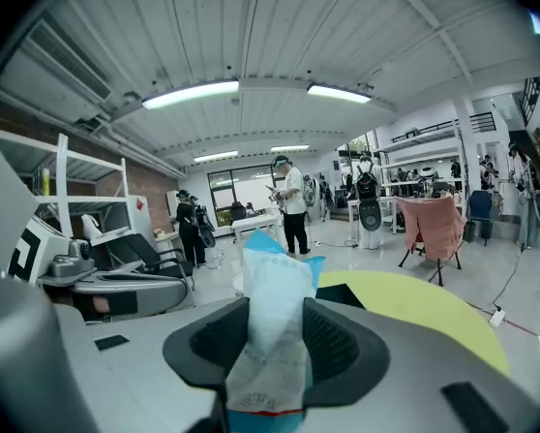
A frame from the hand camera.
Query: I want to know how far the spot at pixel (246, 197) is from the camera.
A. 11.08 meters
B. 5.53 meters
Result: B.
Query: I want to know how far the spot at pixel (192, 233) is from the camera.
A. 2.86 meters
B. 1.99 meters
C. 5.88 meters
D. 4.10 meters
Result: A.
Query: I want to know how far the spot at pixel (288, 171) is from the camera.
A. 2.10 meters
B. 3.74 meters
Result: A.
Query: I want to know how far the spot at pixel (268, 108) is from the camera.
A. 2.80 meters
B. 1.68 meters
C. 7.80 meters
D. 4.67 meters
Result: A.
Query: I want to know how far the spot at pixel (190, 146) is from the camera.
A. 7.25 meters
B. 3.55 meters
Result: B.
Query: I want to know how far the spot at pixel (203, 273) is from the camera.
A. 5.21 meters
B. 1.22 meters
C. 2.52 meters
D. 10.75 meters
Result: C.
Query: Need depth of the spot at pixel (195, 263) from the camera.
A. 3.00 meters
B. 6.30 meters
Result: A.
